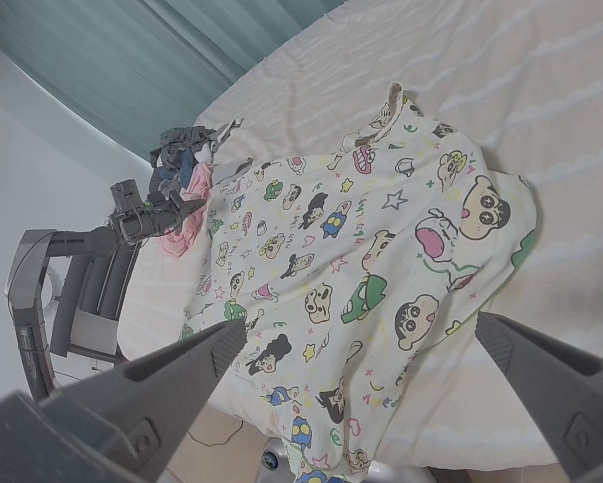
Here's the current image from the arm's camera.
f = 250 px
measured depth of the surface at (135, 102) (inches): 70.3
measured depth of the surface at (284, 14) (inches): 43.0
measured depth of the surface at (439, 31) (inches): 12.2
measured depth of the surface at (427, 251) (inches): 8.3
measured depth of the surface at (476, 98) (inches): 9.2
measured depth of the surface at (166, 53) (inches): 53.7
